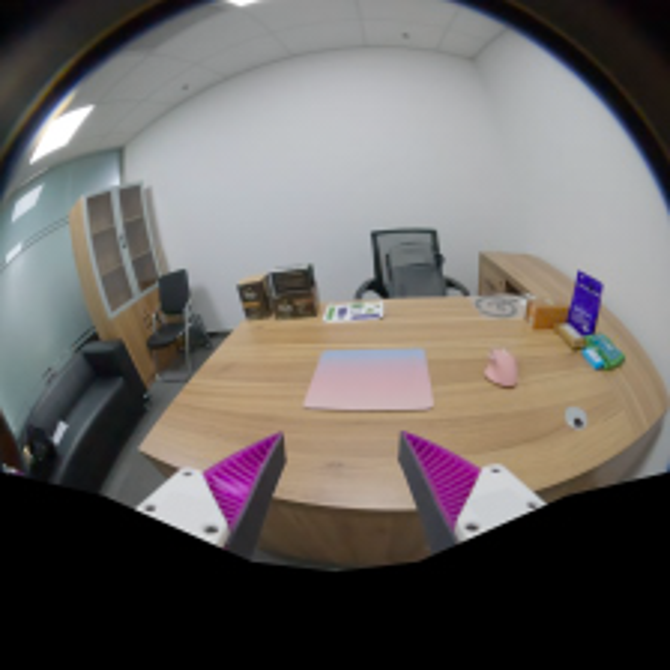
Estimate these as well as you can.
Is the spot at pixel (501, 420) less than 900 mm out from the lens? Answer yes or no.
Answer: yes
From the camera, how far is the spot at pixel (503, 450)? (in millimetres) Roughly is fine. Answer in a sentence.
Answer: The spot at pixel (503, 450) sits about 336 mm away.
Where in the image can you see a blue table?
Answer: I can't find the blue table in this picture.
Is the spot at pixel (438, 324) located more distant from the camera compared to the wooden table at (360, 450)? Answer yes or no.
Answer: yes
